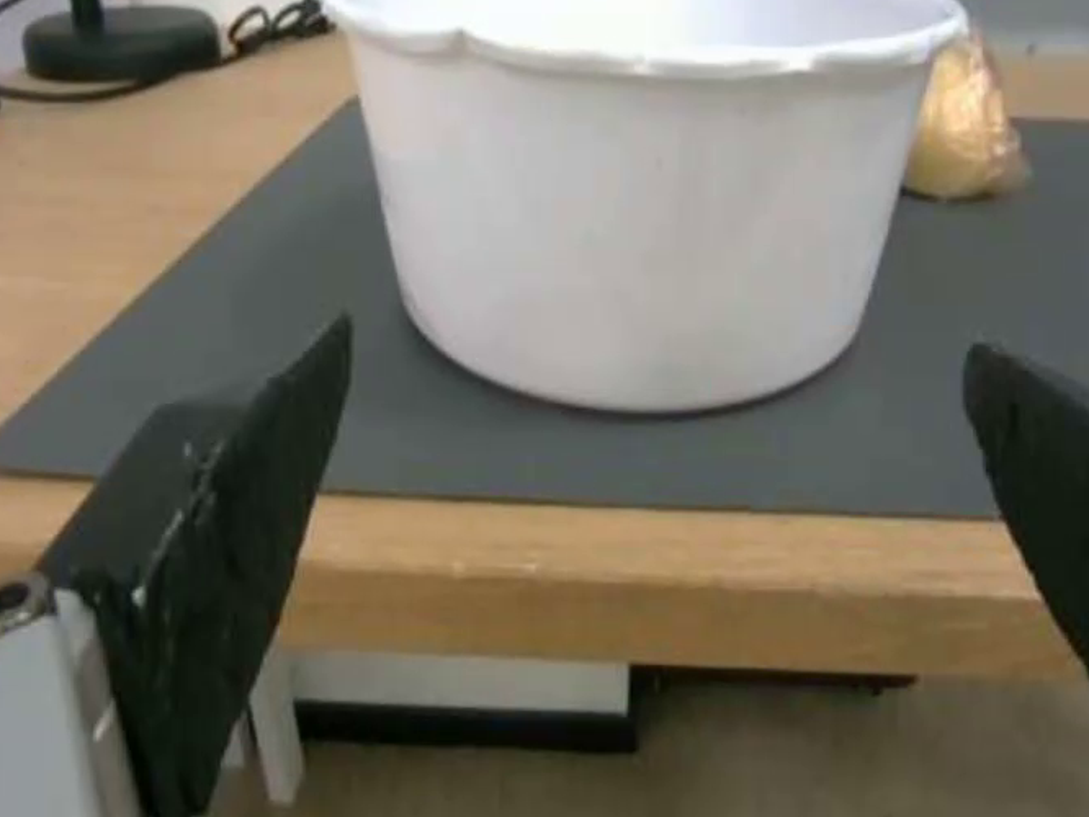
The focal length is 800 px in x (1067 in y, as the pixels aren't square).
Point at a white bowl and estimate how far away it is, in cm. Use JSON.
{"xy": [645, 177], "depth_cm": 23.2}
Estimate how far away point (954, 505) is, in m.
0.24
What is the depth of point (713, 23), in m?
0.39
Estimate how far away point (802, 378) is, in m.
0.29
